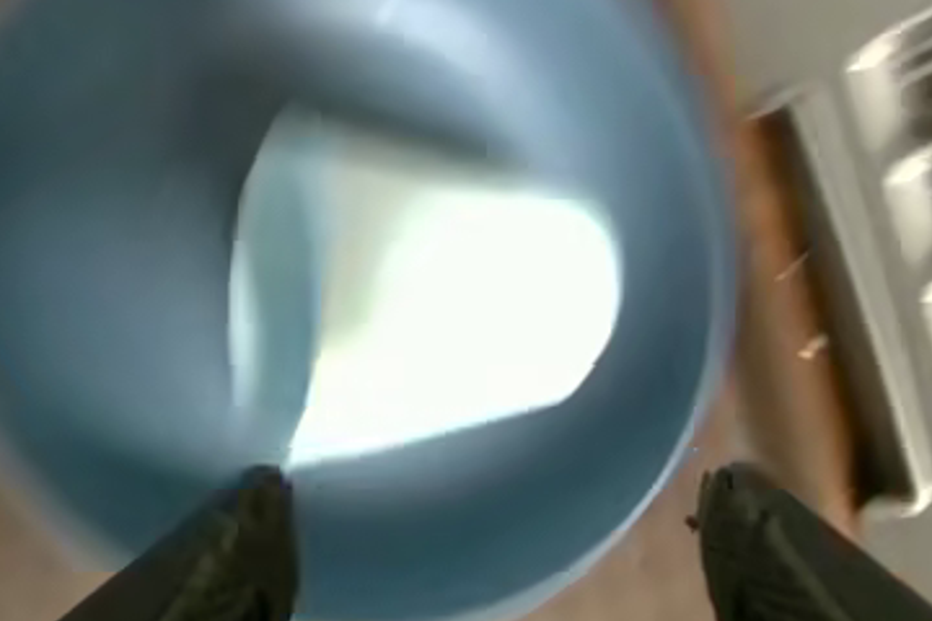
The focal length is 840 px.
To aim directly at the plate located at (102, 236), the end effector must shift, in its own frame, down.
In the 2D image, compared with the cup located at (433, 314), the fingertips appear lower.
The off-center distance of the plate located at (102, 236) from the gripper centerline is 104 mm to the left.
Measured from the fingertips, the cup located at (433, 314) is 159 mm away.
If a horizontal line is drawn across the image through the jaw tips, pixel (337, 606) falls below it.
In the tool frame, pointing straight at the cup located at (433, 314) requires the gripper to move down.
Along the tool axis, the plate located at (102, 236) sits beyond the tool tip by 127 mm.
